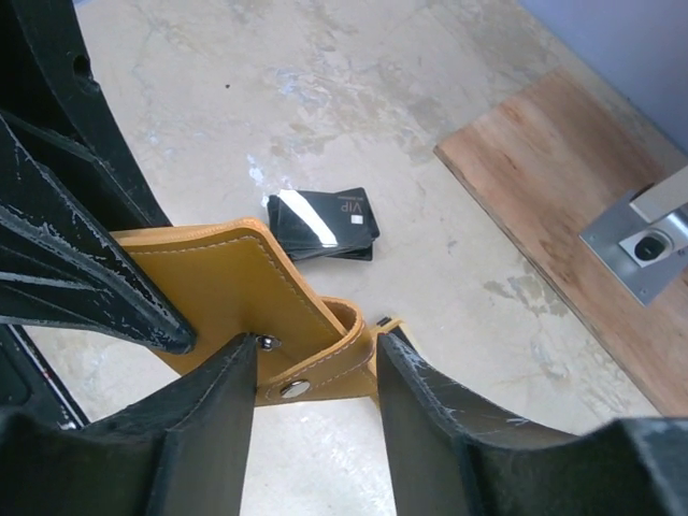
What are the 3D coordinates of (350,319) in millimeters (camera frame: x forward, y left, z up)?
(144, -2, -19)

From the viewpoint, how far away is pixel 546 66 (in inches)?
23.89

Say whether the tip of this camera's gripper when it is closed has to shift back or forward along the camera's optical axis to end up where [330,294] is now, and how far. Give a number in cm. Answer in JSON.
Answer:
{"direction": "forward", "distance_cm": 30.5}

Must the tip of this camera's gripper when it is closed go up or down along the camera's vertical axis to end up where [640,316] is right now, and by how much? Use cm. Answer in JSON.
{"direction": "down", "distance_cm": 3.3}

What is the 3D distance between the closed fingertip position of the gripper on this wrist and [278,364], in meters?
0.01

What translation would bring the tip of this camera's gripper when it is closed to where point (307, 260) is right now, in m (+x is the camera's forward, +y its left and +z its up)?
(0.313, 0.028, 0.025)

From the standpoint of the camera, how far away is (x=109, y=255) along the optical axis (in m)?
0.12

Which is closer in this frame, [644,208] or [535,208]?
[644,208]

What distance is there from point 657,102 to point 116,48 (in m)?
0.65

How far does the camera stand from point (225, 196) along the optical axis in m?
0.47

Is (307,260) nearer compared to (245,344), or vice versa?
(245,344)

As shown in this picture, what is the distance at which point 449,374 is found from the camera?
1.467ft

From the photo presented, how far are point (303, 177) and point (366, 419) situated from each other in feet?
0.81

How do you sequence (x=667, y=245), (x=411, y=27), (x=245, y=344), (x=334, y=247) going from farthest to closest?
(x=411, y=27), (x=667, y=245), (x=334, y=247), (x=245, y=344)

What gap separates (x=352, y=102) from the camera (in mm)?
534

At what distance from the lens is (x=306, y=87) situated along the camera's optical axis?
20.86 inches

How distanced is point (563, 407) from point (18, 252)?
474 millimetres

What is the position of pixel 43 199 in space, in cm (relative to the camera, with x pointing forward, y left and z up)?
(10.0, 6.7, 1.3)

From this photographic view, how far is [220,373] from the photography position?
99 mm

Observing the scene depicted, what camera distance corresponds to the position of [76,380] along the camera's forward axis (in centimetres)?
38.6

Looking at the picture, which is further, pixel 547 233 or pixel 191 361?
pixel 547 233

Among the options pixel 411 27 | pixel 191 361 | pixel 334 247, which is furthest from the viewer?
pixel 411 27

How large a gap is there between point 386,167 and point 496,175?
122 mm

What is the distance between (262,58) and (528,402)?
18.24 inches

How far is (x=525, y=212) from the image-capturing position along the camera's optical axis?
0.51 meters

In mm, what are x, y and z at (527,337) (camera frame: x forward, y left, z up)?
(475, -184, -80)

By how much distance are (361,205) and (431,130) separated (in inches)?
6.03
